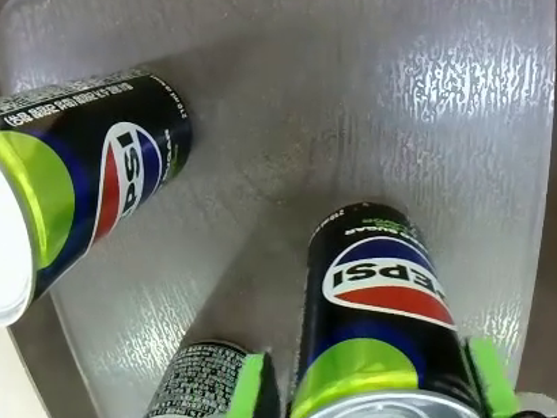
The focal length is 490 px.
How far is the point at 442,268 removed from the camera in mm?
212

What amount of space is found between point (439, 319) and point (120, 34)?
164 mm

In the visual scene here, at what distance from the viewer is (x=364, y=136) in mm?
195

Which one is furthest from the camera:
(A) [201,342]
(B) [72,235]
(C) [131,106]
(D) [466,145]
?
(A) [201,342]

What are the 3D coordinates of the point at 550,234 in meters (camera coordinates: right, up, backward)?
(0.122, -0.010, -0.197)

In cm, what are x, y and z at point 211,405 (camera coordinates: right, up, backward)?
(-3.0, -8.2, -19.6)

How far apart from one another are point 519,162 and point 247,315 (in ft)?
0.474

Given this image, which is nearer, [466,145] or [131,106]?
[131,106]

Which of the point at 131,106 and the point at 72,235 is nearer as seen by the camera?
the point at 72,235

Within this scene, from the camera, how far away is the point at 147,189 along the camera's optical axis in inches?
6.23

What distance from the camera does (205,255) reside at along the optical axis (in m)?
0.224

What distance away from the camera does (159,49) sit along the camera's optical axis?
191mm

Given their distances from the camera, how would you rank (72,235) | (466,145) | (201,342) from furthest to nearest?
(201,342)
(466,145)
(72,235)

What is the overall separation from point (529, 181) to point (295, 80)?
10.8cm

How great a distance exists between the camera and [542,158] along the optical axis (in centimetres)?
18.8

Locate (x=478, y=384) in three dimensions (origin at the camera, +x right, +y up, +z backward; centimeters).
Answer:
(4.8, -4.2, -10.6)

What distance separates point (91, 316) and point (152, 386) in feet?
0.174

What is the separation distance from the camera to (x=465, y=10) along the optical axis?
170 millimetres

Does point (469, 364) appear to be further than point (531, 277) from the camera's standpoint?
No

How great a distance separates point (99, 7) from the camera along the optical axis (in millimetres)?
187

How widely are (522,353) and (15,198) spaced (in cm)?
23.8

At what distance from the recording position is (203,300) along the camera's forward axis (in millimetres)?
234

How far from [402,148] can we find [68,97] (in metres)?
0.128
